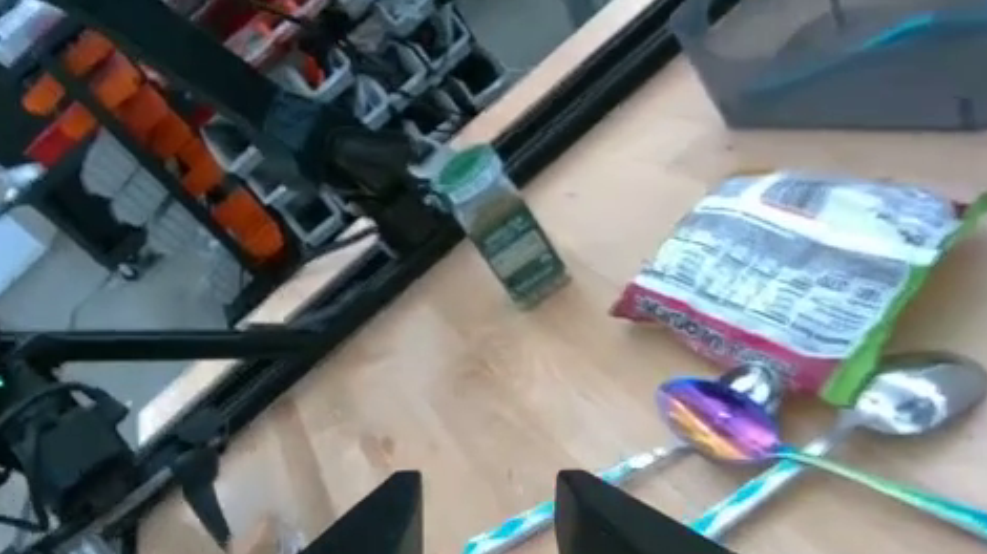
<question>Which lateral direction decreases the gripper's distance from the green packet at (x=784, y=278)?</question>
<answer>right</answer>
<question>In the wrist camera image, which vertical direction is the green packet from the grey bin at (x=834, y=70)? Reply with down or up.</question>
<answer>down</answer>
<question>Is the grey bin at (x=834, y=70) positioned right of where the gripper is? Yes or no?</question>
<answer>yes</answer>
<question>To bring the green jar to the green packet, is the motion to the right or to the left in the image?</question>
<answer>right</answer>
